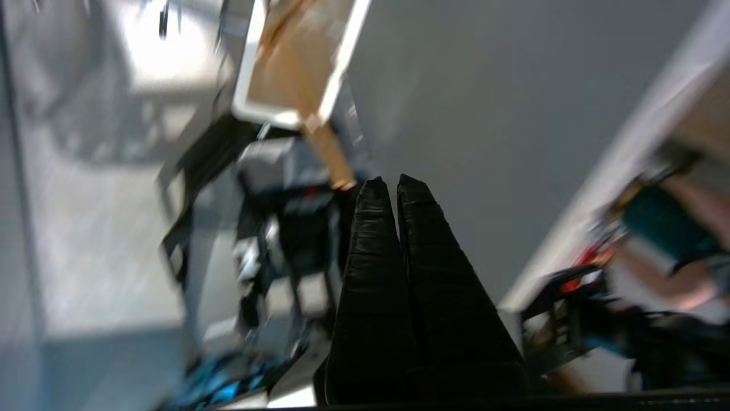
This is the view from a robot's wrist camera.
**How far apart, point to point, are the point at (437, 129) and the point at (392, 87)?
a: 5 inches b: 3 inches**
b

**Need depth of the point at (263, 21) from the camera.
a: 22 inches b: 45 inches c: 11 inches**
c

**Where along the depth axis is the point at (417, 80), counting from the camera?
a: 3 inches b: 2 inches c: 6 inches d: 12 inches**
d

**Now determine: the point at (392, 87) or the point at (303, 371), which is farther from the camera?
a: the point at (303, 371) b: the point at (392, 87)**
a

